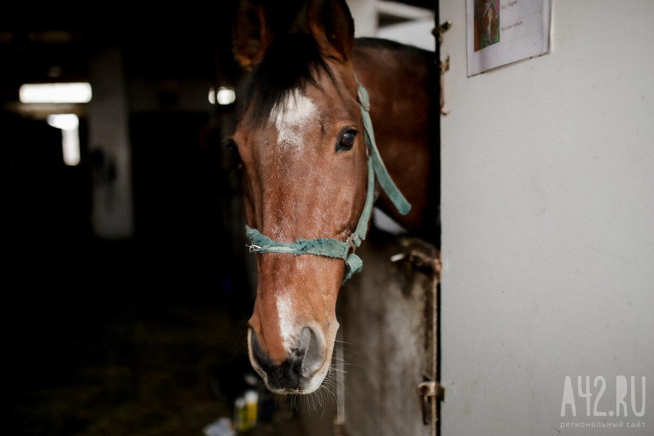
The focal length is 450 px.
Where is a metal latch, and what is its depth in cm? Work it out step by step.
Location: (429, 399)
Edges: (428, 425), (431, 381)
Size in pixels = √((431 - 428)² + (425 - 381)²) = 44 px
Physical size ≈ 9.0 cm
Depth = focal length · physical size / size in pixels = 450 · 9.0 / 44 = 92.0 cm
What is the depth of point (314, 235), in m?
0.728
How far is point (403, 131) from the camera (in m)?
1.016
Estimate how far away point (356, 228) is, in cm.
82.0
